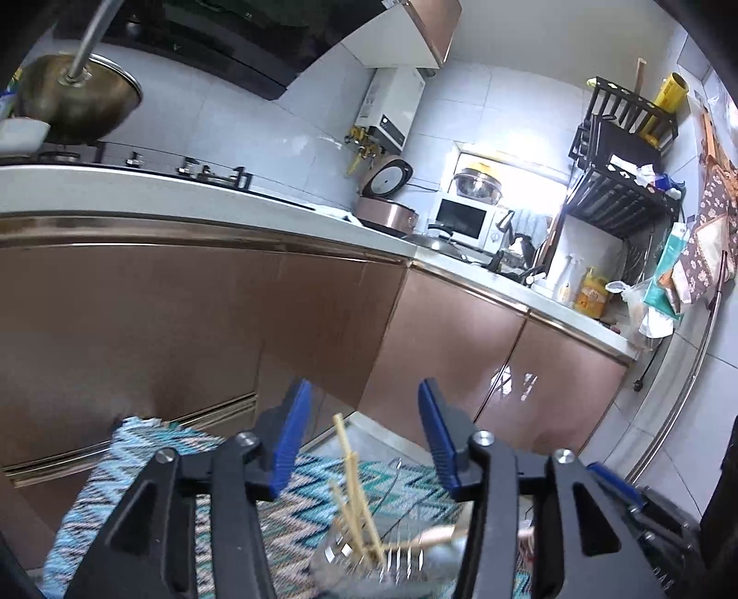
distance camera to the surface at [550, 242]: 116 centimeters
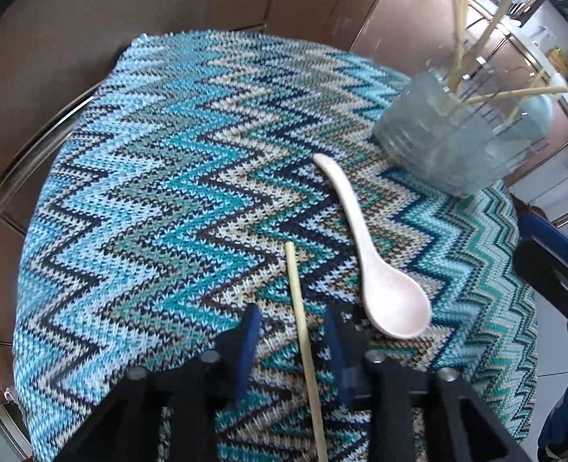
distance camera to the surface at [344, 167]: 19 centimeters
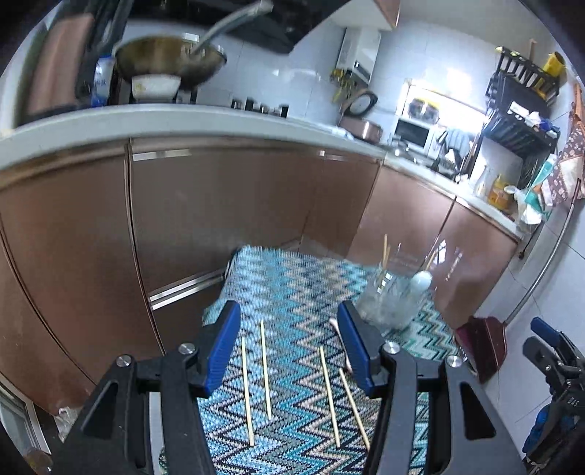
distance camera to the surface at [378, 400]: 30 centimeters
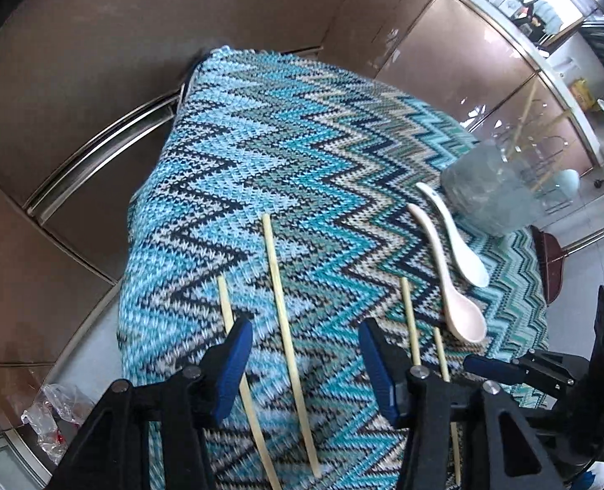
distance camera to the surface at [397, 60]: 79 centimeters
